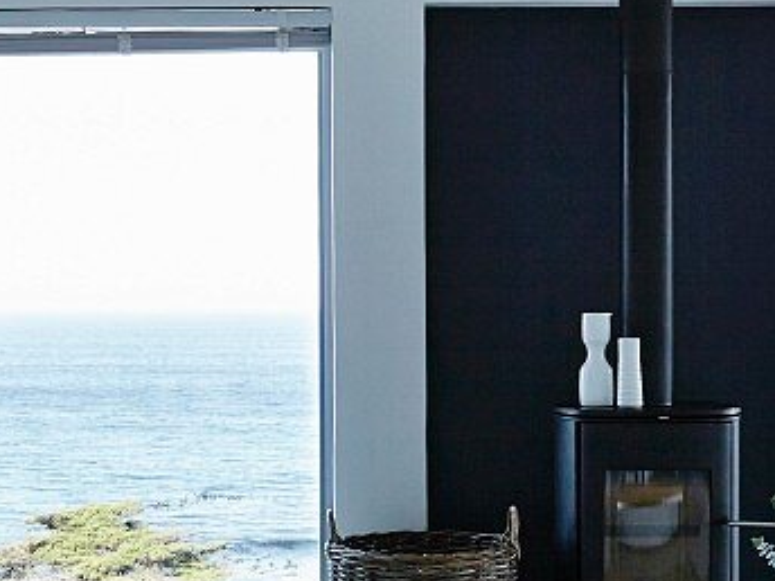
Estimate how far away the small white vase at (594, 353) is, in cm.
473.8
